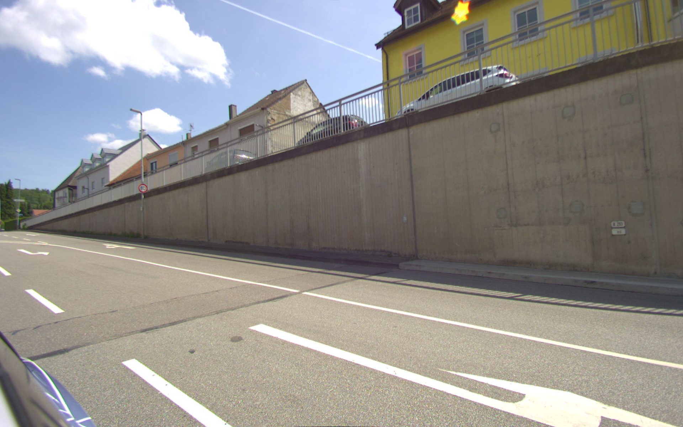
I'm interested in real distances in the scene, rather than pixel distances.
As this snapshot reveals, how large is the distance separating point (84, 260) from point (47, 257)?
286cm

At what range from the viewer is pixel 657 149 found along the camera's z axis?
7.09 meters

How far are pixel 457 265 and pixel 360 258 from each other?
2887 mm

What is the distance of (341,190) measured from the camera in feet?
40.5

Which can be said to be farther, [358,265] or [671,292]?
[358,265]

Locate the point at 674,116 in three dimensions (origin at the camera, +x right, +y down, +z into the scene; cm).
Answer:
(665, -183, 698)

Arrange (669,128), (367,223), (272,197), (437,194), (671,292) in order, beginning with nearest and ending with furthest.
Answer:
(671,292), (669,128), (437,194), (367,223), (272,197)

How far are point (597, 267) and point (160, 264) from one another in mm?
11800

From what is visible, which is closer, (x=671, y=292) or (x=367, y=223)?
(x=671, y=292)

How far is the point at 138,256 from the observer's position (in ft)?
46.3

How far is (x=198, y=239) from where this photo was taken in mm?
18999

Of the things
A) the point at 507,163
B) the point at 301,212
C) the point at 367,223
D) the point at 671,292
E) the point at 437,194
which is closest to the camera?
the point at 671,292

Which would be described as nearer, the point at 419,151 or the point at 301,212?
the point at 419,151

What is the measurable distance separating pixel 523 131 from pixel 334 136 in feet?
19.8

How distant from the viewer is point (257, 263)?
36.9 ft

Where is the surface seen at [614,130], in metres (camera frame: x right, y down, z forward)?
(5.91, -1.68, 7.53)

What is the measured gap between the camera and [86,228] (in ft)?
107

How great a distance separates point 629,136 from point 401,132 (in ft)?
17.7

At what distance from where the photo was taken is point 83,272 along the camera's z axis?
1011 centimetres

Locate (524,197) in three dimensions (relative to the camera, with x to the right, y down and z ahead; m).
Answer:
(4.56, -0.34, 8.61)

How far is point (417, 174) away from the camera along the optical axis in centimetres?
1040

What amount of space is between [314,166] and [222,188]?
6347 millimetres

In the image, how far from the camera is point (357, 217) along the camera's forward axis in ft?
38.9
